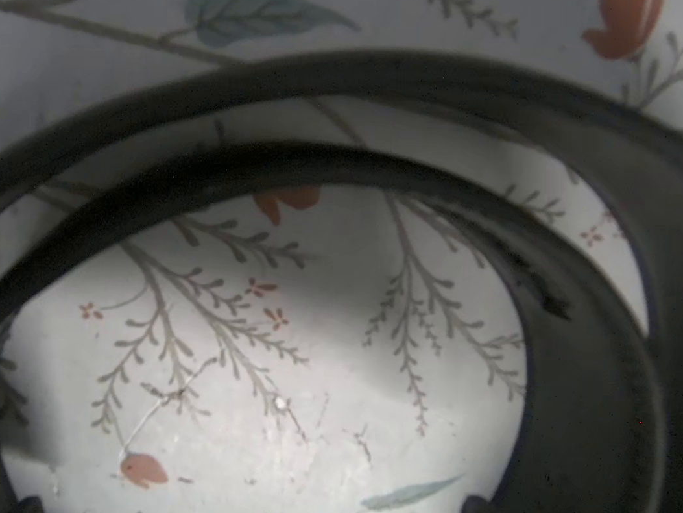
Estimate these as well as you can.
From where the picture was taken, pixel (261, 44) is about 8.1 cm away.
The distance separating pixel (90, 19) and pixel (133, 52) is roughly 0.9 cm.
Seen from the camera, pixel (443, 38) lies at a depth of 9.1 cm.
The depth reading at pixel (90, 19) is 7.1 cm.
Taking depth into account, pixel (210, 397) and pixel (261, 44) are 7.2 cm apart.
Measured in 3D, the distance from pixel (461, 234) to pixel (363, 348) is 3.3 cm.
